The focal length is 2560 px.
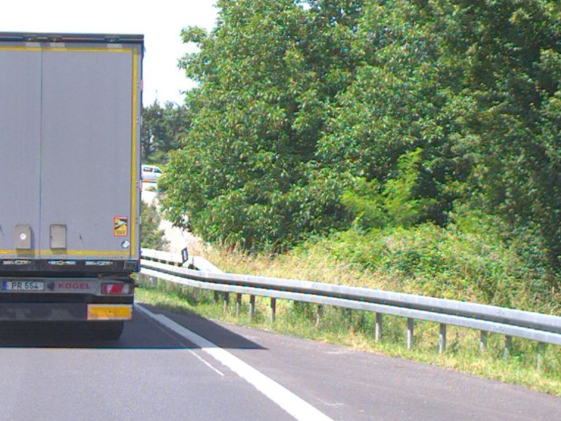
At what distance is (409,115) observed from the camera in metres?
73.6

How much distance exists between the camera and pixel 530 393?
2374 cm

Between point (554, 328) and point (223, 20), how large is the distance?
5037cm

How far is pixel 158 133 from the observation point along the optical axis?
3163cm

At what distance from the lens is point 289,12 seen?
7629cm

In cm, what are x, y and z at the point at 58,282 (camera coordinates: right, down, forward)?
(-299, 96, 3433)

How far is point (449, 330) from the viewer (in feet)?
116

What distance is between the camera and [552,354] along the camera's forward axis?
29065 millimetres

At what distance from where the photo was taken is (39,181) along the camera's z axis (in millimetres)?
31434

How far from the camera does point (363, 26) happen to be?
77.0m

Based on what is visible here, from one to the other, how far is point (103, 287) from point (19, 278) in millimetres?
1113

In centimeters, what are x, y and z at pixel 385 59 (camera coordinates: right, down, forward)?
(304, -434, 7435)

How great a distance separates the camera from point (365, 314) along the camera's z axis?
1437 inches

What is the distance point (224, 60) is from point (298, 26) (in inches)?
167

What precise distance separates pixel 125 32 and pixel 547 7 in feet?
27.0

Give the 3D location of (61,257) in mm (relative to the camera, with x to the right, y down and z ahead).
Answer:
(-2999, 643, 34984)
